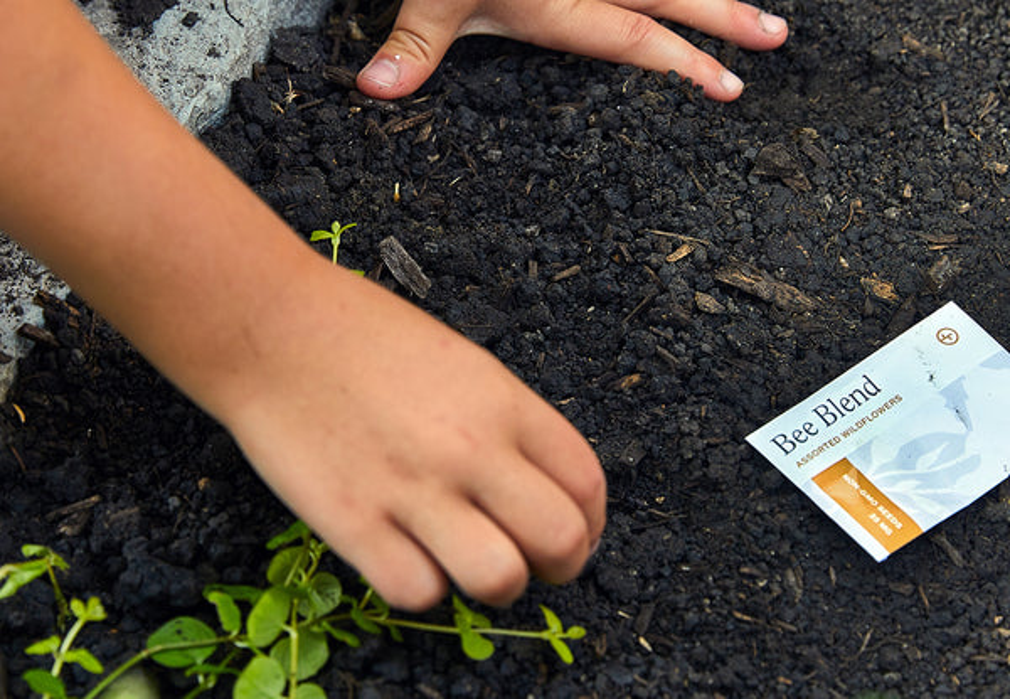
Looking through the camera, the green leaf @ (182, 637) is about 0.447 m away.
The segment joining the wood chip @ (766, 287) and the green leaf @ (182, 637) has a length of 0.236 m.
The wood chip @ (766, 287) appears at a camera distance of 0.561 m.
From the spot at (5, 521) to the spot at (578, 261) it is 0.211 m.
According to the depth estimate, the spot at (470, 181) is 0.584 m from the camera.
